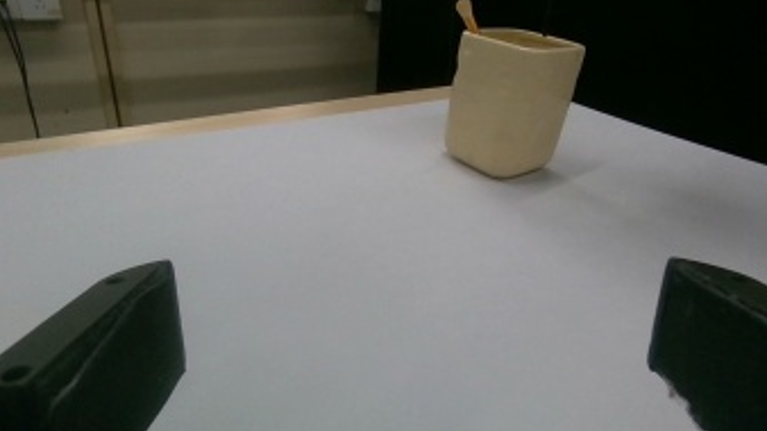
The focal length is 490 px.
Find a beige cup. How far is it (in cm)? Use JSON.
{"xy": [511, 103], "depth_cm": 39.2}
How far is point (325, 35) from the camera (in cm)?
172.6
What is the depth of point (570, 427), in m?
0.21
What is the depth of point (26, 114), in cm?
128.1
